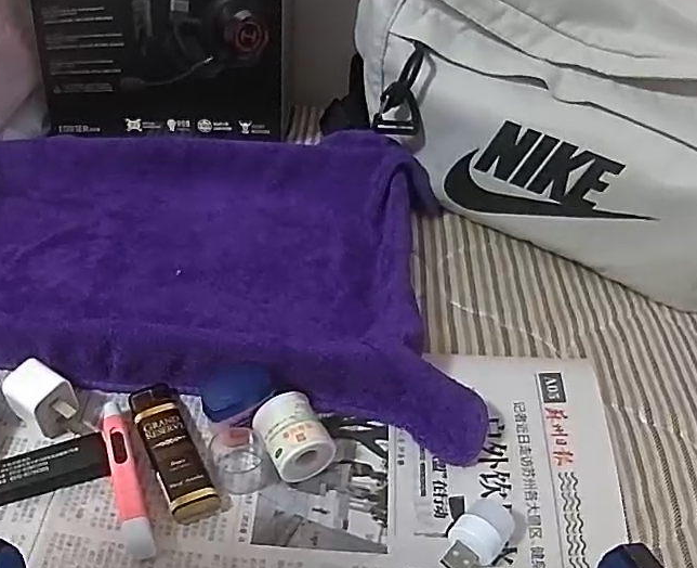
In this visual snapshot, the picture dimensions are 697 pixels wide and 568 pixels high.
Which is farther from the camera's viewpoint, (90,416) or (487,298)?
(487,298)

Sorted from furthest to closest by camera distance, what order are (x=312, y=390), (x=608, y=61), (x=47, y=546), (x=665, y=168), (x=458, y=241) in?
(x=458, y=241)
(x=608, y=61)
(x=665, y=168)
(x=312, y=390)
(x=47, y=546)

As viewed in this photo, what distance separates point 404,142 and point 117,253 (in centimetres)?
21.1

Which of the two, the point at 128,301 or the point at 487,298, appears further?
the point at 487,298

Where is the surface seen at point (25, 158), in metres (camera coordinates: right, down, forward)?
(-0.253, -0.104, 0.478)

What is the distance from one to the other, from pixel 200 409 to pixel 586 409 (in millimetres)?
201

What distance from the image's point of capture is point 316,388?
324mm

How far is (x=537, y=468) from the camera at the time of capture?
0.306 metres

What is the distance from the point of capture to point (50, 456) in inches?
11.26

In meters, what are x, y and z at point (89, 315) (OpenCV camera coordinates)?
(-0.153, 0.017, 0.374)

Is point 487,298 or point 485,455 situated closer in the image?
point 485,455

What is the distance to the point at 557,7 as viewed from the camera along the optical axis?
1.338 ft

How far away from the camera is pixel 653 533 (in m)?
0.282

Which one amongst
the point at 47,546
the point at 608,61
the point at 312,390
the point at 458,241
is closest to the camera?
the point at 47,546

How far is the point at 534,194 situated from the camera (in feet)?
1.384

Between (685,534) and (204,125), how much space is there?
464 millimetres

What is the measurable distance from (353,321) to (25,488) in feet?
0.656

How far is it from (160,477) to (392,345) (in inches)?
4.91

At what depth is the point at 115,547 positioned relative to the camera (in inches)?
10.38

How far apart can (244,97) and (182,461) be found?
13.09 inches

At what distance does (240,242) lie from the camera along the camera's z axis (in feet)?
1.425

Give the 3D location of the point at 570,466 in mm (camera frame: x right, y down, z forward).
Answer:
(110, 87, 306)

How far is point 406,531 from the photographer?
0.281m
